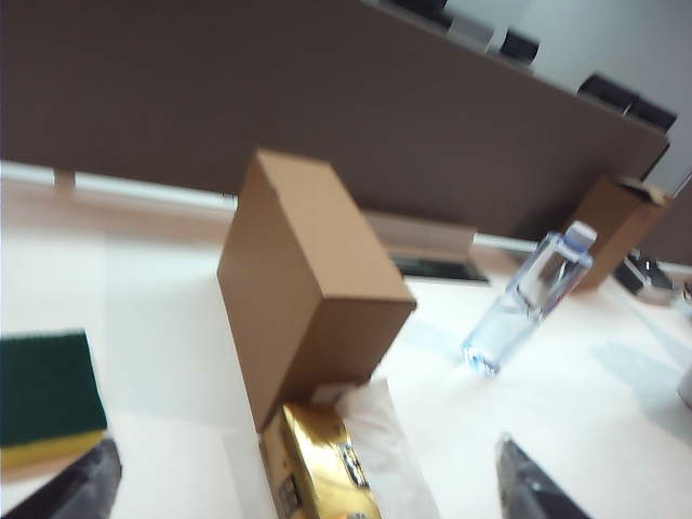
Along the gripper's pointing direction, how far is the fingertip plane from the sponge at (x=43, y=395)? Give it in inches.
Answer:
8.0 in
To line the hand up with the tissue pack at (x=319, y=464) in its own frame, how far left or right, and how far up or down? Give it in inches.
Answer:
0.8 in left, 9.5 in down
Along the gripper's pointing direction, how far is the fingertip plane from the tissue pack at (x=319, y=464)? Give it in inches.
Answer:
7.5 in
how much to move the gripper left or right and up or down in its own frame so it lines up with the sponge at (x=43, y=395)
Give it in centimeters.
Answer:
22.2 cm left, 18.4 cm down
